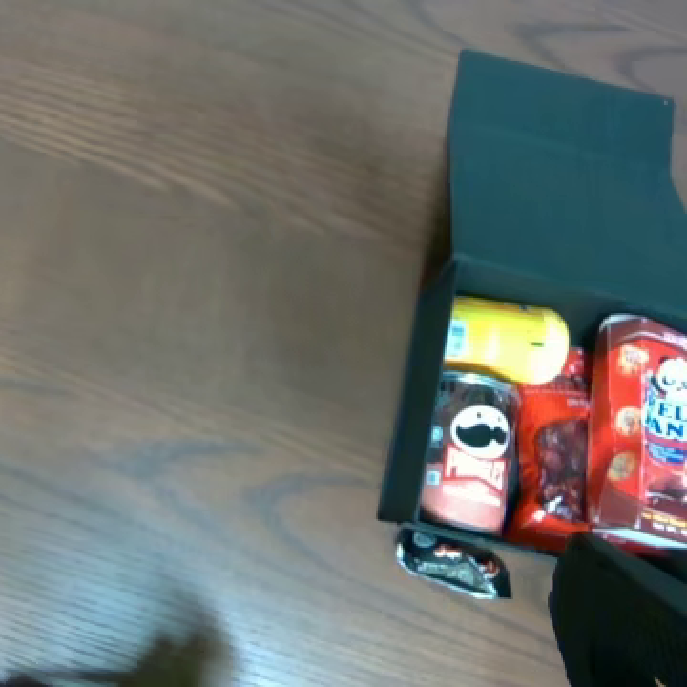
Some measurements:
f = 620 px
How far forward along the tool axis does the red biscuit pack at pixel (647, 512) sit relative to the gripper's fingertips? Round it. -> The gripper's remaining advance to be level with the red biscuit pack at pixel (647, 512) is 0.23 meters.
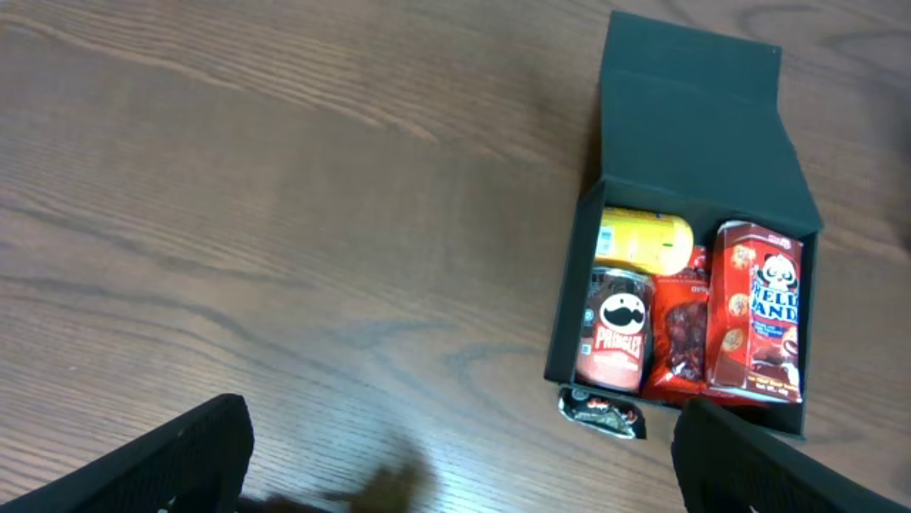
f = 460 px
How far forward along the tool axis does the red biscuit pack at pixel (750, 348) sit relative to the gripper's fingertips? Round it. -> The gripper's remaining advance to be level with the red biscuit pack at pixel (750, 348) is 0.23 meters.
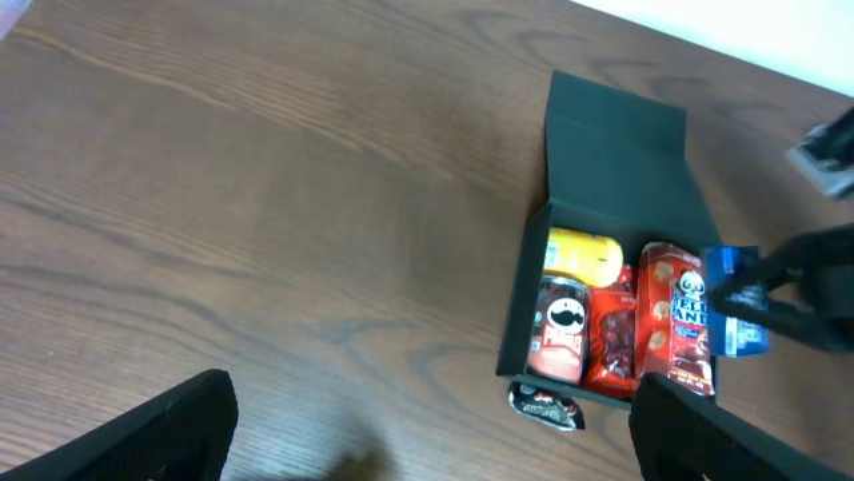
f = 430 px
How far forward along the tool axis does the red biscuit pack at pixel (671, 336) sit relative to the gripper's fingertips? Round it. -> The gripper's remaining advance to be level with the red biscuit pack at pixel (671, 336) is 0.26 meters.
